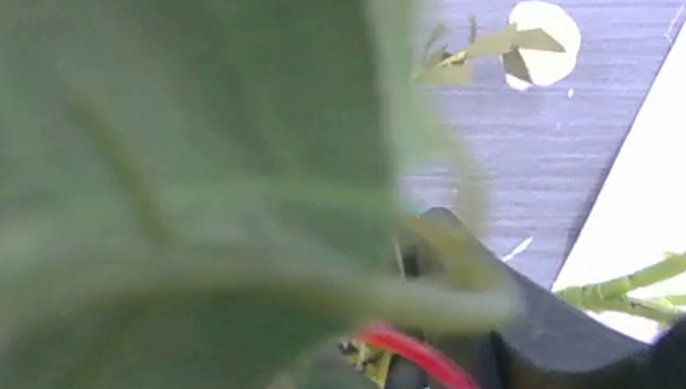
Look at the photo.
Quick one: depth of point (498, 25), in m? 0.518 metres
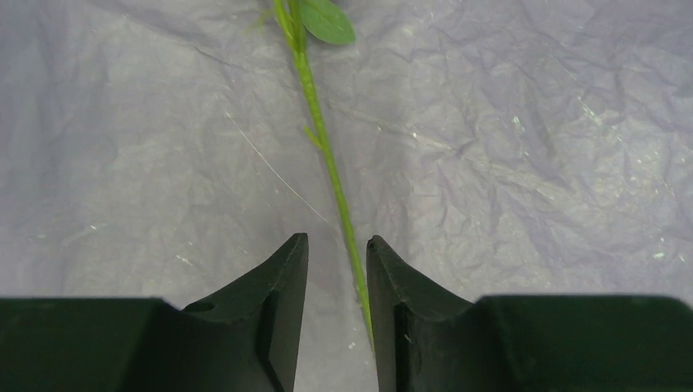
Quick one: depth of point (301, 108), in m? 0.197 metres
